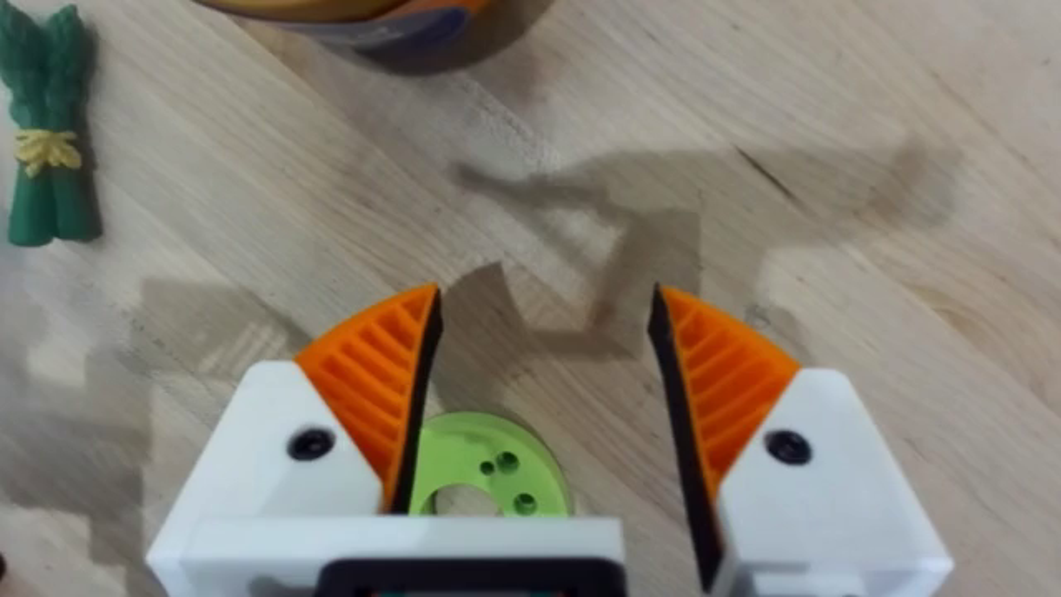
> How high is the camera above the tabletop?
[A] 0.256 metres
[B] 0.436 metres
[A] 0.256 metres
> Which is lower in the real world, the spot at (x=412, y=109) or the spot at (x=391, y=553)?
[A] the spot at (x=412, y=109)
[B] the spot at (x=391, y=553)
[A] the spot at (x=412, y=109)
